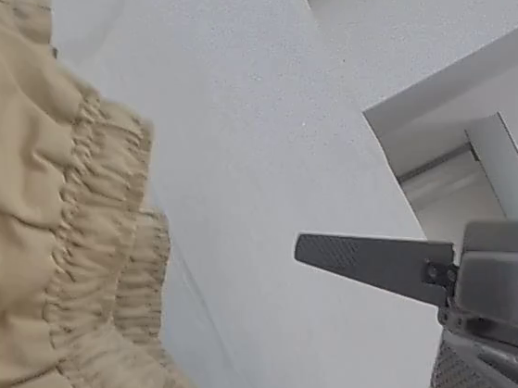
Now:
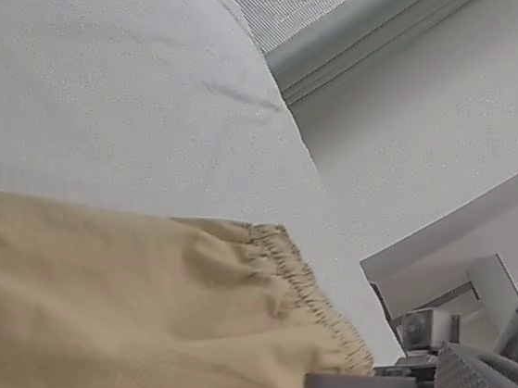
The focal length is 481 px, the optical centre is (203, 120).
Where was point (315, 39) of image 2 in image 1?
out of view
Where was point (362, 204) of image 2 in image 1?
[348, 63]
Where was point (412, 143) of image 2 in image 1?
out of view
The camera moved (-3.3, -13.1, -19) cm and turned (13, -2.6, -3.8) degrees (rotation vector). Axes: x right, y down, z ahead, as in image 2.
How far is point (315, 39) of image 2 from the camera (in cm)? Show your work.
In image 1: out of view, so can't triangulate
Depth ~ 191.1 cm
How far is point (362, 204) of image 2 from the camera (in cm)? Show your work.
In image 1: (348, 63)
Lens distortion: too large to triangulate
Depth ~ 204.4 cm
